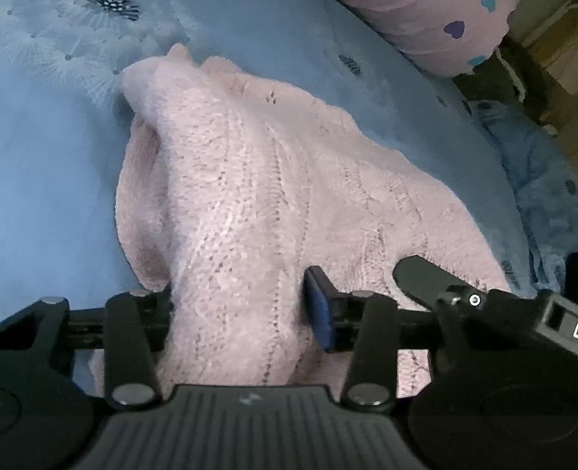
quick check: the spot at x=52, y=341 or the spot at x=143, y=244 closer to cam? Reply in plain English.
Closer: the spot at x=52, y=341
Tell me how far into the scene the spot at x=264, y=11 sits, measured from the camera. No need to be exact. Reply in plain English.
Close to 42 centimetres.
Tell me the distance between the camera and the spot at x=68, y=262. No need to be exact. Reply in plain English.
15 centimetres from the camera.
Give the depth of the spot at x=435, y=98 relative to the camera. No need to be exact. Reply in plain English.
77 centimetres or so.
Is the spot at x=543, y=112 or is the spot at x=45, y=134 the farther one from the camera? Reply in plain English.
The spot at x=543, y=112, it's more distant.
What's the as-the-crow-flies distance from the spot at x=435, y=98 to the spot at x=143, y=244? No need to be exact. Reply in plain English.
They're about 77 centimetres apart.
